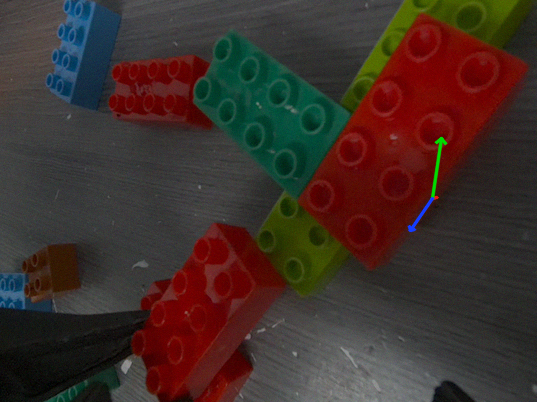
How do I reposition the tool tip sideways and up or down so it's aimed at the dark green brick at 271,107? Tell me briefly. Slide 0.1 inches left and 2.2 inches up.
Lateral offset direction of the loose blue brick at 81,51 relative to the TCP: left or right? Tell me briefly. My answer: left.
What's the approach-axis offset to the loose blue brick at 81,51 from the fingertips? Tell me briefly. 7.4 inches or so.
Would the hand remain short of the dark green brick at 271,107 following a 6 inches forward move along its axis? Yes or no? No
